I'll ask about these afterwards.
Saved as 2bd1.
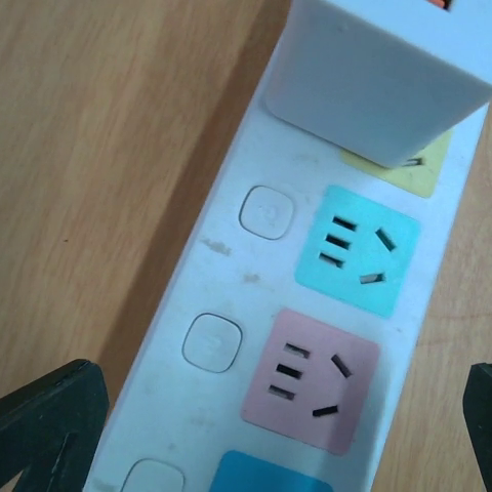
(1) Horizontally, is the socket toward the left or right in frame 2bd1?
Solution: right
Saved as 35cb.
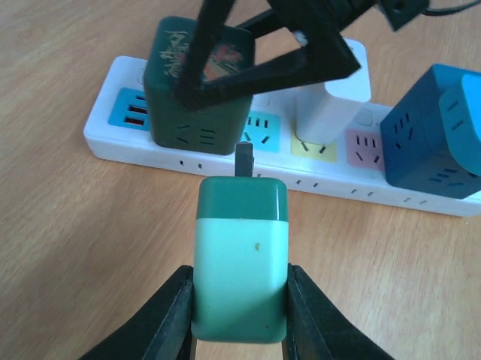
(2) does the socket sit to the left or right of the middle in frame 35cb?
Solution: left
